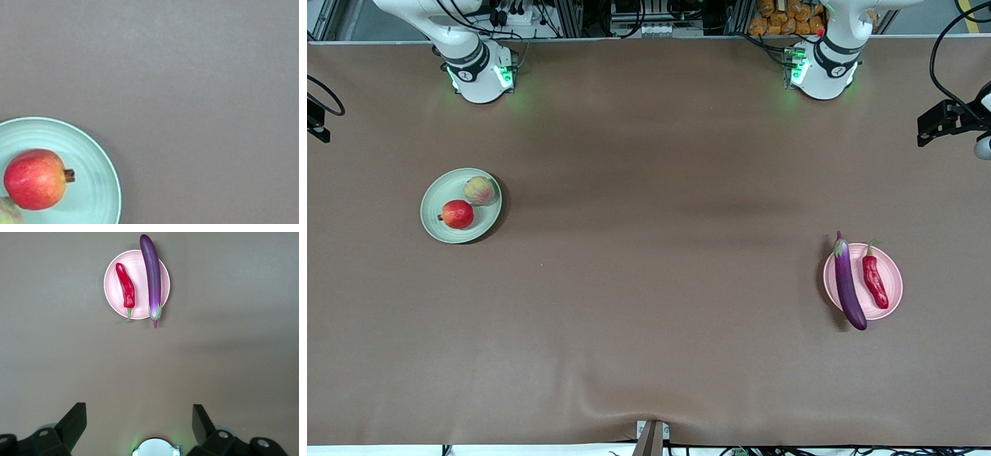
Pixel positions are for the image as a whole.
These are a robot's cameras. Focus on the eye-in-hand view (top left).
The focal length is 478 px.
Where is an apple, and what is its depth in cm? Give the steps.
Location: (36, 177)
Edges: (13, 202), (58, 157)
Size in pixels = sqrt((58 - 13)^2 + (202 - 157)^2) = 64 px
Real size: about 7.4 cm
Distance = focal length * real size / size in pixels = 478 * 7.4 / 64 = 55.3 cm
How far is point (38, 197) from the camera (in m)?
0.557
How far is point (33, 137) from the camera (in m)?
0.623
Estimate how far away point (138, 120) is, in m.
0.628
